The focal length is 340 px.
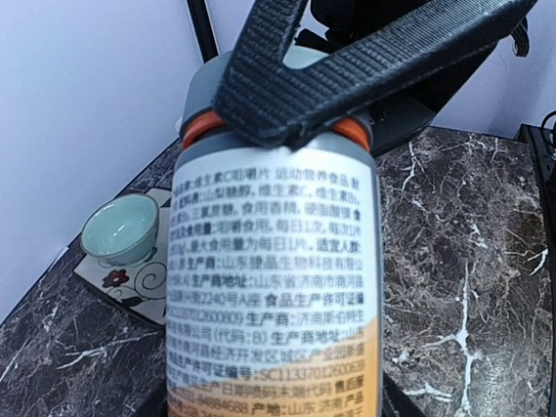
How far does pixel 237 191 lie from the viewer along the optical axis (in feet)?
0.21

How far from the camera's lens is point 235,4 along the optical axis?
668 millimetres

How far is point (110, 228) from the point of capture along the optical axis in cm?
43.8

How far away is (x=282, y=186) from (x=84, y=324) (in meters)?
0.44

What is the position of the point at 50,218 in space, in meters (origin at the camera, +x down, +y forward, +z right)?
(0.018, 0.490, -0.395)

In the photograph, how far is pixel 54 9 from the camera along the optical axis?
0.40 metres

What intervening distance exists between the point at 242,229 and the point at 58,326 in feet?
1.53

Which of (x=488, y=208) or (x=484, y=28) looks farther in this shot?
(x=488, y=208)

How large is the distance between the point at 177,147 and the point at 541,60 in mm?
759

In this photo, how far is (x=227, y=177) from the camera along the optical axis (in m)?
0.07

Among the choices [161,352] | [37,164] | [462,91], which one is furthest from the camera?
[462,91]

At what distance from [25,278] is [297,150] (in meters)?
0.60

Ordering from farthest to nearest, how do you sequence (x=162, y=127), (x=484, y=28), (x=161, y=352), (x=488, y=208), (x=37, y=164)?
(x=162, y=127) > (x=37, y=164) > (x=488, y=208) > (x=161, y=352) > (x=484, y=28)

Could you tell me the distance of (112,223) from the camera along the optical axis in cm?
44.2

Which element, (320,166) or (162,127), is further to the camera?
(162,127)

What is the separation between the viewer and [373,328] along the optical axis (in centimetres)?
6.5

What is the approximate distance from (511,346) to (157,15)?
0.82 m

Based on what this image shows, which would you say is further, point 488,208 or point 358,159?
point 488,208

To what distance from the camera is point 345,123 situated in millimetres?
68

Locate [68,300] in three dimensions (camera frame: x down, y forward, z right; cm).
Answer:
(13.6, 41.4, -30.6)

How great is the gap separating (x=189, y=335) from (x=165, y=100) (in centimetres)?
71.9

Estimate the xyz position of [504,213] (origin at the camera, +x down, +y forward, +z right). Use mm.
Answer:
(7, 400, 320)

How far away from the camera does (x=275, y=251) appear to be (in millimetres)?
60
